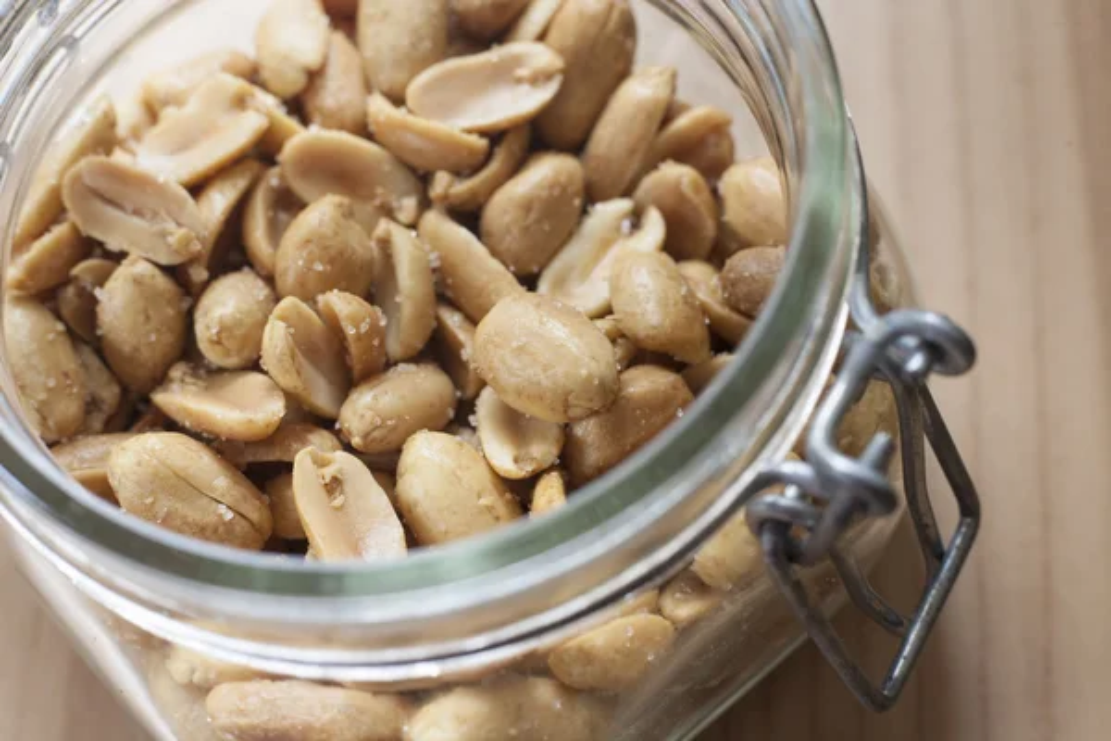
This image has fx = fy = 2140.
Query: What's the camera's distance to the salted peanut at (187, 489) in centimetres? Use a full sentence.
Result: Along the camera's viewing axis, the salted peanut at (187, 489) is 20 centimeters out.
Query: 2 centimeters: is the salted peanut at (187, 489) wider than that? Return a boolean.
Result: false
